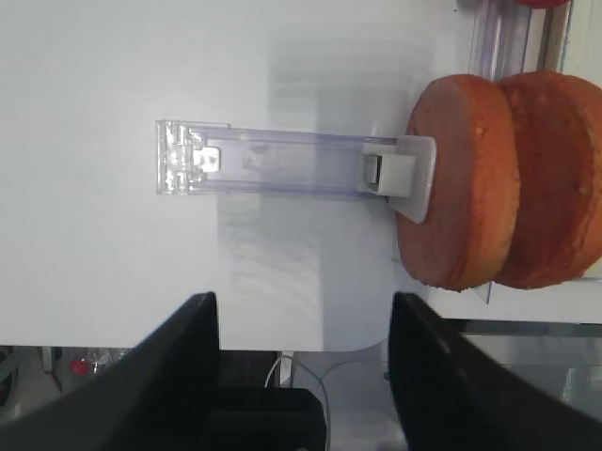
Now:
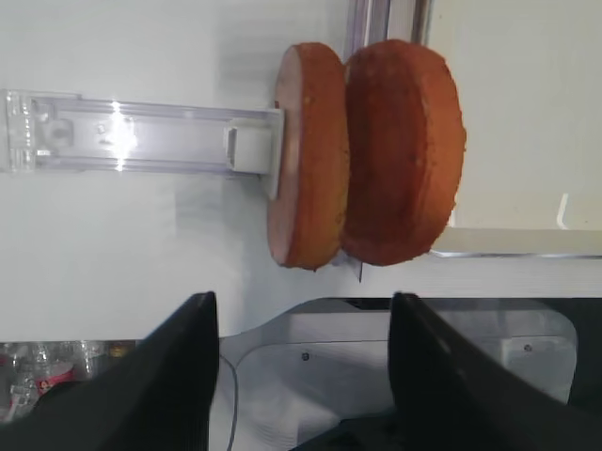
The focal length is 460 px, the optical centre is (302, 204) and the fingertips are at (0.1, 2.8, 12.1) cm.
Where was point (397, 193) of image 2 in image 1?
[553, 219]
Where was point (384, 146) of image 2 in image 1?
[535, 173]
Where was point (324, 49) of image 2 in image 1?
[482, 81]
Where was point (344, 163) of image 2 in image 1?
[514, 190]
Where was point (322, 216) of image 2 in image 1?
[490, 240]
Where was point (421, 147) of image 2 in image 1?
[586, 175]
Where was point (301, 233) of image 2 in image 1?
[467, 255]
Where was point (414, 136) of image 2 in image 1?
[577, 164]
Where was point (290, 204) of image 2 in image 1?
[454, 228]
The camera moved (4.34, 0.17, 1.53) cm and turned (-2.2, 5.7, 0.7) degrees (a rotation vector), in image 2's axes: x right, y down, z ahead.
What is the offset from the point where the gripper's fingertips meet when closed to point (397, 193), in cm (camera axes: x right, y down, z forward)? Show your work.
In image 1: (553, 219)
Lens distortion: small
Without the rotation = (553, 219) rotated by (2.2, -5.7, -0.7) degrees = (496, 198)
Shift in x = 496 − 397 = 99 px
Pixels from centre = 496 − 302 = 194 px
Depth = (focal length × move right − pixels from centre × move ahead) / shift = (460 × 4.34 − 194 × 1.53) / 99 = (1996.4 − 296.82) / 99 = 1699.58 / 99 = 17.2 cm
Right of the camera = (x − centre x) × depth / focal length = (397 − 302) × 17.2 / 460 = 3.6 cm
Down from the camera = (y − centre y) × depth / focal length = (193 − 204) × 17.2 / 460 = -0.4 cm
Offset = (right, down, depth) − fingertips = (3.6, -0.4, 17.2) − (0.1, 2.8, 12.1) = (3.5, -3.2, 5.1) cm
Between the fingers? no
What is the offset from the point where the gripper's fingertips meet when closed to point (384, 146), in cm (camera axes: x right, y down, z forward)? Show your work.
In image 1: (535, 173)
Lens distortion: small
Without the rotation = (535, 173) rotated by (2.2, -5.7, -0.7) degrees = (480, 154)
Shift in x = 480 − 384 = 96 px
Pixels from centre = 480 − 302 = 178 px
Depth = (focal length × move right − pixels from centre × move ahead) / shift = (460 × 4.34 − 178 × 1.53) / 96 = (1996.4 − 272.34) / 96 = 1724.06 / 96 = 18.0 cm
Right of the camera = (x − centre x) × depth / focal length = (384 − 302) × 18.0 / 460 = 3.2 cm
Down from the camera = (y − centre y) × depth / focal length = (146 − 204) × 18.0 / 460 = -2.3 cm
Offset = (right, down, depth) − fingertips = (3.2, -2.3, 18.0) − (0.1, 2.8, 12.1) = (3.1, -5.1, 5.9) cm
Between the fingers? no
